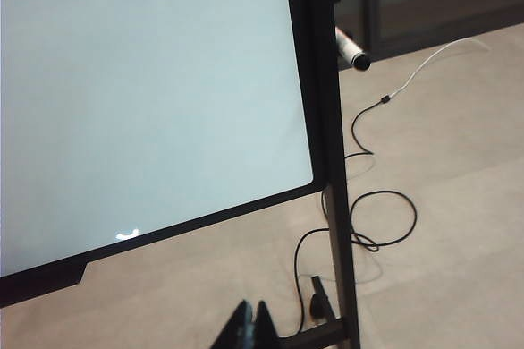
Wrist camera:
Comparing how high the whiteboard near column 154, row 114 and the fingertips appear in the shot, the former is higher.
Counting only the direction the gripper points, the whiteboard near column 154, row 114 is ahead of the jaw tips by 28 cm.
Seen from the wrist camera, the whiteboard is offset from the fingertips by 13 cm left.
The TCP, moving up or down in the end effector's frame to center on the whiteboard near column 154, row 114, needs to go 9 cm down.
